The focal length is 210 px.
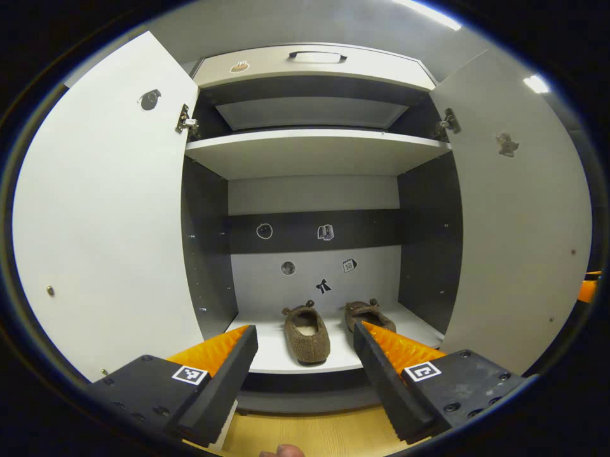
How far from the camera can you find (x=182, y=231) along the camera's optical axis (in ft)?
0.94

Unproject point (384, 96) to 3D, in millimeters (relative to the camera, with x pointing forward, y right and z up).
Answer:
(339, 181, 340)

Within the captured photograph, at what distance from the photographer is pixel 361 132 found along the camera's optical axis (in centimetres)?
29.4

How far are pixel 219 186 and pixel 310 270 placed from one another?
35.7cm

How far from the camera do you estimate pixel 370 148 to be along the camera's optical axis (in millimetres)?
339

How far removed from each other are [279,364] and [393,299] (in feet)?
1.41

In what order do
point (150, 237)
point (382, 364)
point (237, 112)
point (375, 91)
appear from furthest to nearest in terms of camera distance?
point (237, 112), point (375, 91), point (150, 237), point (382, 364)

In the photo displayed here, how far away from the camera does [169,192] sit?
0.790 feet

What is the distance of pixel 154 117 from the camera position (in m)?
0.17

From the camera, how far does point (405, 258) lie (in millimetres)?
532

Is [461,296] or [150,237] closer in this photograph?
[150,237]

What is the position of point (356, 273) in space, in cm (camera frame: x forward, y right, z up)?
(56.7, 15.2, -15.1)

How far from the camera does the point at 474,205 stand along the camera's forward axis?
0.786 feet

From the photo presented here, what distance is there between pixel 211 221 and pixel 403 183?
51.5 cm

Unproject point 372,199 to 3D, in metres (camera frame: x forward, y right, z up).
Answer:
(0.573, 0.198, 0.097)

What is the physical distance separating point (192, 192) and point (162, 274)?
0.19 metres

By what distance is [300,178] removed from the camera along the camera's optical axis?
56.4 centimetres

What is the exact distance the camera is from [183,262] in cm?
26.9

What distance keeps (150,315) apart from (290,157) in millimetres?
392

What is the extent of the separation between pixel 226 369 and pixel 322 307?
523mm

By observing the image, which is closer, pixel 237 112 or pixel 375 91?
pixel 375 91

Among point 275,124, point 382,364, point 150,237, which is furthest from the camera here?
point 275,124

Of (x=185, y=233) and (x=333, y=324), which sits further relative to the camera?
(x=333, y=324)
